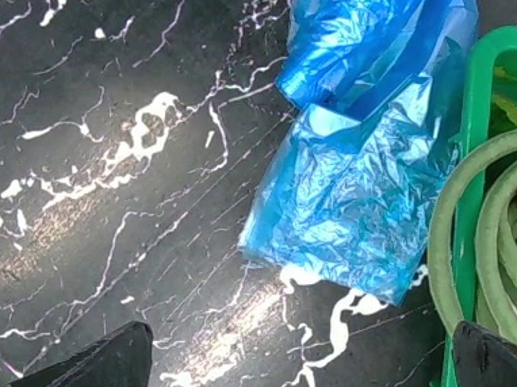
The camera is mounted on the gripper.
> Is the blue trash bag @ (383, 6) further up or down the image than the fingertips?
up
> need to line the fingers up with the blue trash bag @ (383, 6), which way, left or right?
right
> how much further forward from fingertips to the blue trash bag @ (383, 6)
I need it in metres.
0.209 metres
